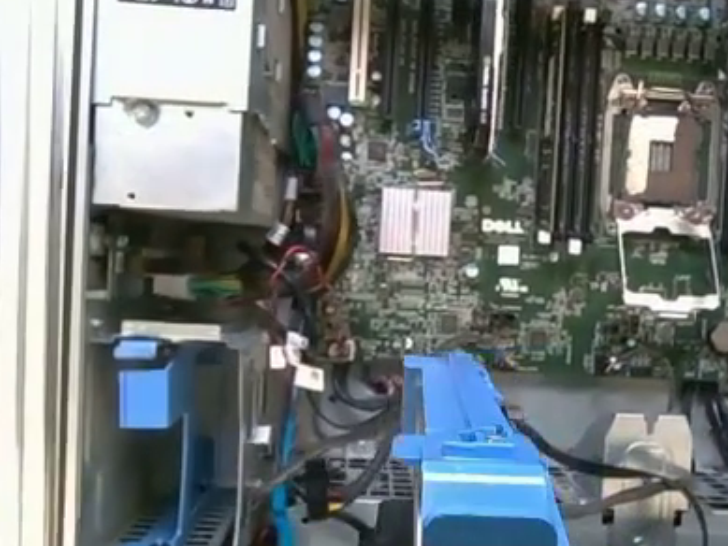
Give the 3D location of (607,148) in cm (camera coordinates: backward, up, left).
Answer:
(-47.7, 8.1, -15.8)

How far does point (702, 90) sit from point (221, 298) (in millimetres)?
334

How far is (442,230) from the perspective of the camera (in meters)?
0.472

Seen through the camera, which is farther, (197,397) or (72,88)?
(197,397)

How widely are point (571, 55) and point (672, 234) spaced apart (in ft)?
0.439

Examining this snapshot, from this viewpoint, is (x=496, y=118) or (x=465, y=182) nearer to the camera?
(x=496, y=118)

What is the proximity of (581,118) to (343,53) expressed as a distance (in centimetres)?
15.7

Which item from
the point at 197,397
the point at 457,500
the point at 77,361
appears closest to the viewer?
the point at 457,500

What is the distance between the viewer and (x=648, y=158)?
0.477m

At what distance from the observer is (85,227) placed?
12.94 inches

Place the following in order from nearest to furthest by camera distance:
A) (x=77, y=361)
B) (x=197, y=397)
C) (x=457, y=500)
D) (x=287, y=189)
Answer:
(x=457, y=500)
(x=77, y=361)
(x=197, y=397)
(x=287, y=189)

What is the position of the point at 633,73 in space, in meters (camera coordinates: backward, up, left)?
(-0.478, 0.130, -0.176)

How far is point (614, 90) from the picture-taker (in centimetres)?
47.7

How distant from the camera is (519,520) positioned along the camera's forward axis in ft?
0.342

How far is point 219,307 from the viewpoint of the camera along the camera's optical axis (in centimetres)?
40.8

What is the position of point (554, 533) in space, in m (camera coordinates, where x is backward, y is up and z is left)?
(-0.104, -0.038, -0.028)

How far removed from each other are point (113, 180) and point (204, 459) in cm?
16.2

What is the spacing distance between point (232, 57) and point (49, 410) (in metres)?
0.175

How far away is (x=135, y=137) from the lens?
329 mm

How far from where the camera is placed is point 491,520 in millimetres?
105

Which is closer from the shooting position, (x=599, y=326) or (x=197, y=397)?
(x=197, y=397)

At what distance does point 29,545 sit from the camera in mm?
505

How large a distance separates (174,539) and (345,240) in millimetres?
178
